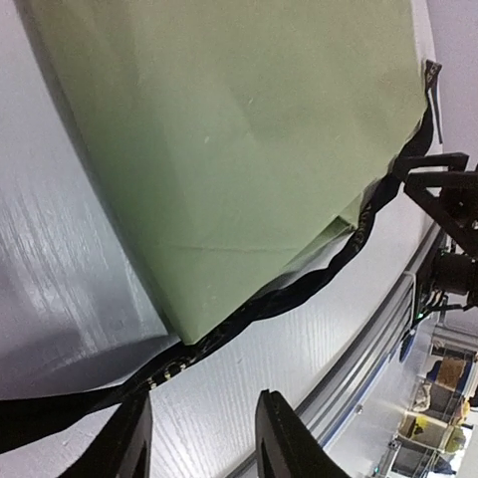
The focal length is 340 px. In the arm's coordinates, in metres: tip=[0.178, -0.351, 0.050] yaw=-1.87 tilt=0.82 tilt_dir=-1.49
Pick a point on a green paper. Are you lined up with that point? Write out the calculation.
Green paper: pixel (235, 119)
Where the gripper would land, going straight down: (128, 351)
Error right in the image ≈ 0.020 m
Error up in the image ≈ 0.085 m
Image right, in the arm's axes = (cos(yaw), sin(yaw)) = (cos(-1.87), sin(-1.87)) = (-0.295, -0.956)
Image up, in the arm's axes = (-sin(yaw), cos(yaw)) = (0.956, -0.295)
Move = error right · image right + error up · image up = 0.020 · (-0.295, -0.956) + 0.085 · (0.956, -0.295) = (0.075, -0.044) m
New position = tip + move = (0.178, -0.351) + (0.075, -0.044) = (0.253, -0.395) m
Distance to move = √(0.075² + (-0.044)²) = 0.087 m
Lined up (within 0.02 m)? 0.087 ≥ 0.02, so no
